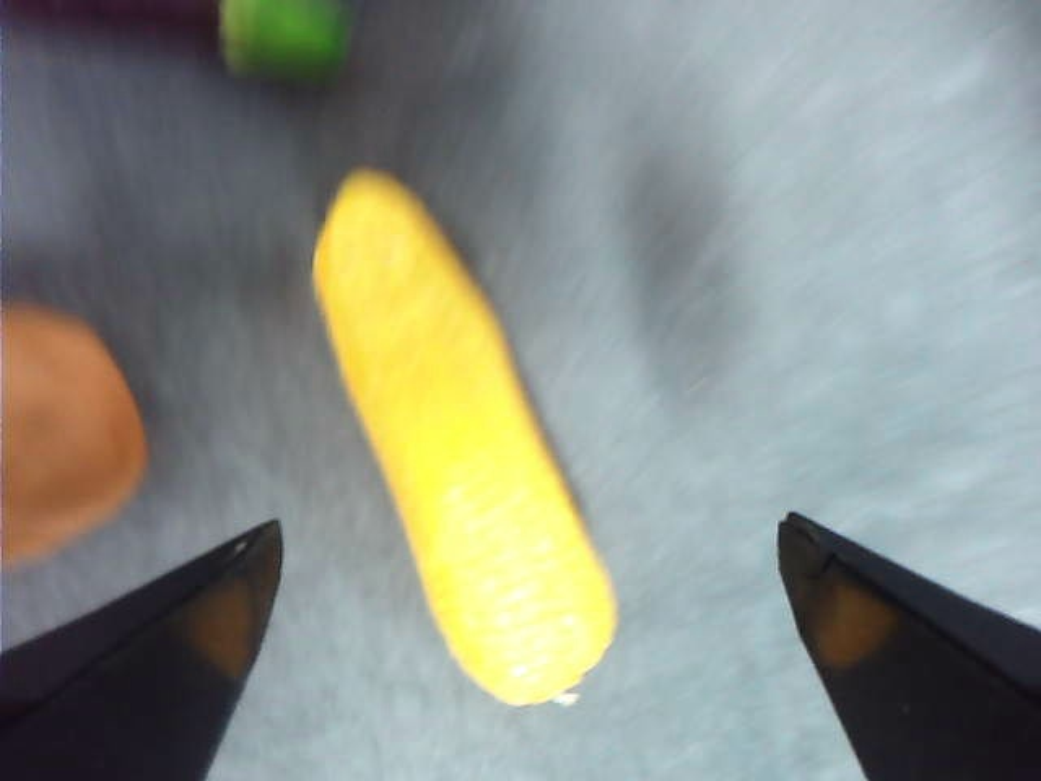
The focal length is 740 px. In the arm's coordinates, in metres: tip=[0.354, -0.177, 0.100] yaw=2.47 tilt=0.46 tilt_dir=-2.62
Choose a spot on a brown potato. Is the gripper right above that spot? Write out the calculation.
Brown potato: at (57, 427)
Spot straight below the gripper: (502, 519)
Gap right in the picture ≈ -0.090 m
Gap up in the picture ≈ 0.022 m
Picture right, in the arm's axes = (cos(yaw), sin(yaw)) = (cos(2.47), sin(2.47)) = (-0.783, 0.622)
Picture up, in the arm's axes = (-sin(yaw), cos(yaw)) = (-0.622, -0.783)
Move = gap right × picture right + gap up × picture up = -0.090 × (-0.783, 0.622) + 0.022 × (-0.622, -0.783) = (0.057, -0.073) m
New position = tip + move = (0.354, -0.177) + (0.057, -0.073) = (0.411, -0.250) m
Length of the move = √(0.057² + (-0.073)²) = 0.093 m
Lined up (within 0.02 m)? 0.093 ≥ 0.02, so no
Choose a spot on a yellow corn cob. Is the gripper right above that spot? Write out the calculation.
Yellow corn cob: at (464, 440)
Spot straight below the gripper: (502, 519)
Gap right in the picture ≈ -0.009 m
Gap up in the picture ≈ 0.018 m
Picture right, in the arm's axes = (cos(yaw), sin(yaw)) = (cos(2.47), sin(2.47)) = (-0.783, 0.622)
Picture up, in the arm's axes = (-sin(yaw), cos(yaw)) = (-0.622, -0.783)
Move = gap right × picture right + gap up × picture up = -0.009 × (-0.783, 0.622) + 0.018 × (-0.622, -0.783) = (-0.004, -0.020) m
New position = tip + move = (0.354, -0.177) + (-0.004, -0.020) = (0.350, -0.197) m
Length of the move = √((-0.004)² + (-0.020)²) = 0.02040 m
Lined up (within 0.02 m)? 0.02040 ≥ 0.02, so no
